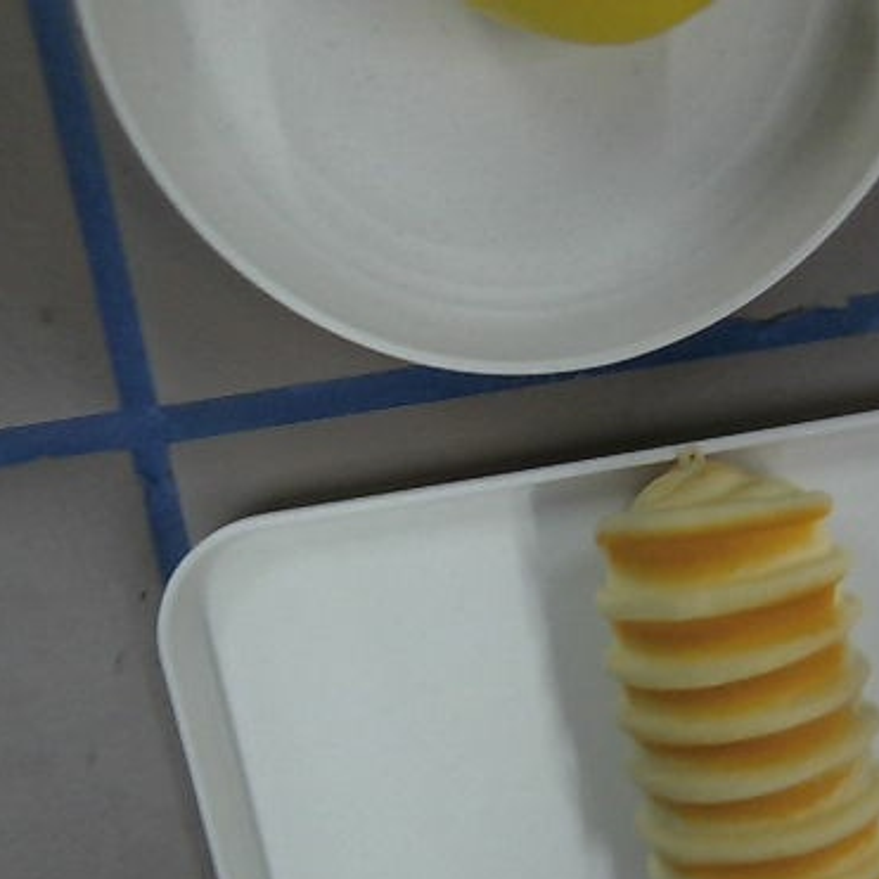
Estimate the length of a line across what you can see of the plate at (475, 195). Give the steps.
True span ≈ 15.9 cm
Edges: (162, 187), (868, 187)
Span in the image = 868 − 162 = 706 px
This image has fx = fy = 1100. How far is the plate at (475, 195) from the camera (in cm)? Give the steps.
Depth = focal length × true span / span in the image = 1100 × 15.9 / 706 = 24.8 cm
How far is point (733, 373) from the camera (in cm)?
28.9
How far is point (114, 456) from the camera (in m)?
0.30
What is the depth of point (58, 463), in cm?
29.7
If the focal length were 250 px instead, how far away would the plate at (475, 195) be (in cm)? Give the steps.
Depth = focal length × true span / span in the image = 250 × 15.9 / 706 = 5.6 cm
